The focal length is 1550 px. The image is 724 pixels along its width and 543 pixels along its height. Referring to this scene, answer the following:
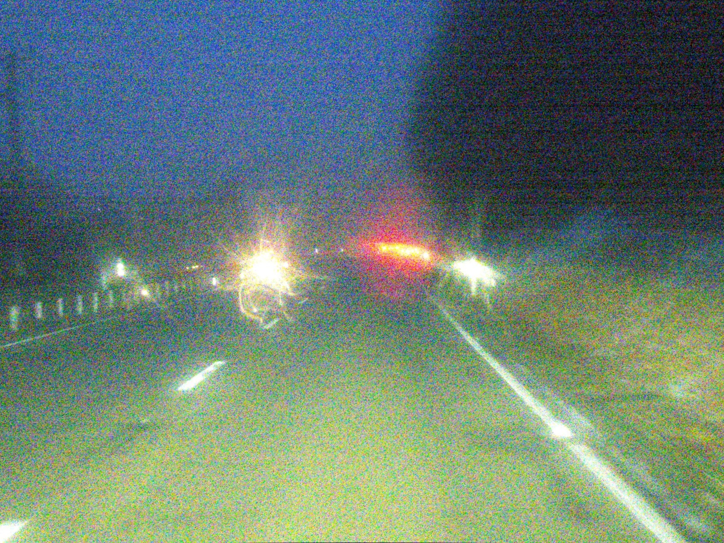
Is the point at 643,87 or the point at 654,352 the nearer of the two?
the point at 654,352

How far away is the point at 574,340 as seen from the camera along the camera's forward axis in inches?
847

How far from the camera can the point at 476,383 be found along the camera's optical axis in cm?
1703

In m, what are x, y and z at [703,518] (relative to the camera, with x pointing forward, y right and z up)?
(8.47, 1.86, -1.34)

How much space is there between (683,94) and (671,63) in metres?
0.68

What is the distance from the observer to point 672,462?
1038 cm

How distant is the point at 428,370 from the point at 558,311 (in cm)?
829

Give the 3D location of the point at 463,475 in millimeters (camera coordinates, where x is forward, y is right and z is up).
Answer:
(10451, 684, -1367)

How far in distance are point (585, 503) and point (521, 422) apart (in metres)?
3.99

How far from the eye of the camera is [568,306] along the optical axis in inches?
1052

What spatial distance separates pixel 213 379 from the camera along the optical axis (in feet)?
57.7

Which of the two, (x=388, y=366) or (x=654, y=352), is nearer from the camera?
(x=654, y=352)

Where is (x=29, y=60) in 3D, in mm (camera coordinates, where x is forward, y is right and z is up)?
(38917, -8349, 5261)

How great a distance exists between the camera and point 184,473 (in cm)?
1050

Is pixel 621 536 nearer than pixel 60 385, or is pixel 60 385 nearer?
pixel 621 536

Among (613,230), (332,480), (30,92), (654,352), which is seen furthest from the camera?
(30,92)

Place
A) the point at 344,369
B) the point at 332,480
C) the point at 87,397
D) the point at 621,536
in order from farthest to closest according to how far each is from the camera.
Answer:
the point at 344,369, the point at 87,397, the point at 332,480, the point at 621,536

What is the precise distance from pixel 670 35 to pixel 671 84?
3.18 metres

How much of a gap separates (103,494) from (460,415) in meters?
5.13

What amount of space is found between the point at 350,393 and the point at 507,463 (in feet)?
16.6

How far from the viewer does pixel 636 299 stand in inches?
866

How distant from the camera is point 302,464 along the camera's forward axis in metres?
10.8

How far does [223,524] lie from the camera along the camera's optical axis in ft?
28.2
